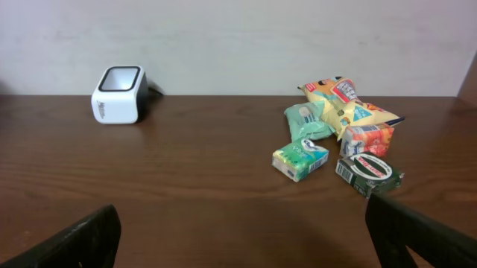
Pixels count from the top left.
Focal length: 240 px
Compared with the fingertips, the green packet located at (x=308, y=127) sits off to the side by 0.123 meters right.
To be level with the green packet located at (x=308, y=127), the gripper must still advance 0.313 meters.
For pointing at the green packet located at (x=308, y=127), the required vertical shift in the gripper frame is down.
